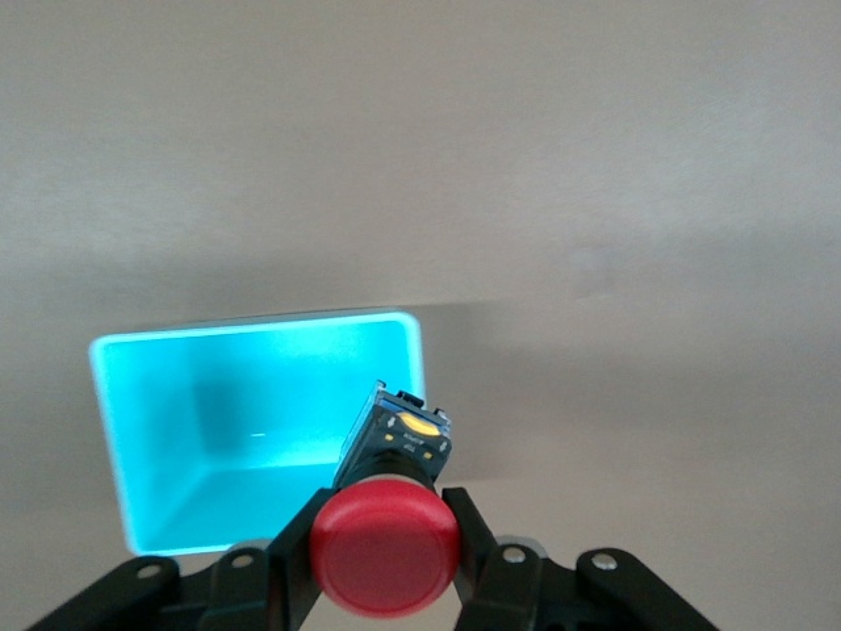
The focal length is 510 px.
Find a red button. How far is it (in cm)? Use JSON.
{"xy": [384, 538], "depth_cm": 12.5}
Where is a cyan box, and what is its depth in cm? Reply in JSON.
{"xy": [229, 417], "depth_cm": 30.0}
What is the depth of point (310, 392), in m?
0.299
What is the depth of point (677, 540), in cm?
32.4
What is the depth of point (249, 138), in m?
0.274
